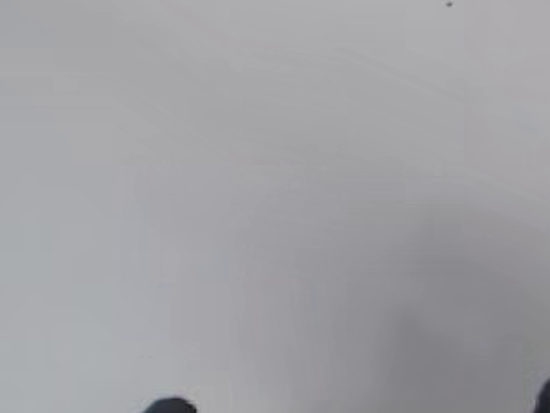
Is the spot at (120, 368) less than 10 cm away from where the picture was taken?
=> No.
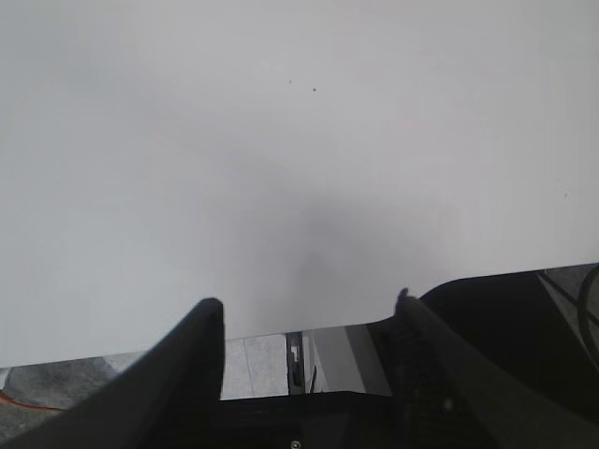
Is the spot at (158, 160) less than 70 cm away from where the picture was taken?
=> Yes.
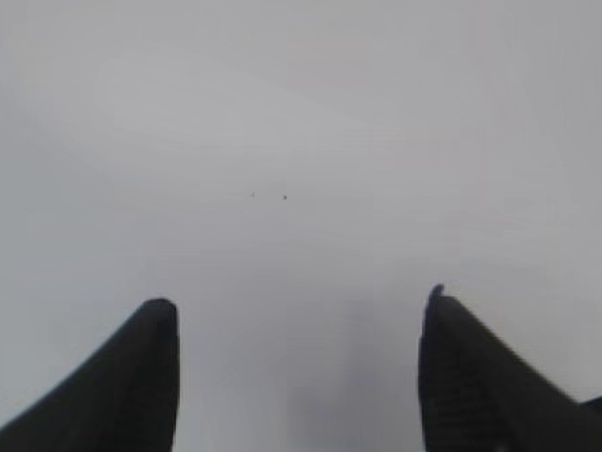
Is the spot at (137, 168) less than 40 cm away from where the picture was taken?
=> Yes.
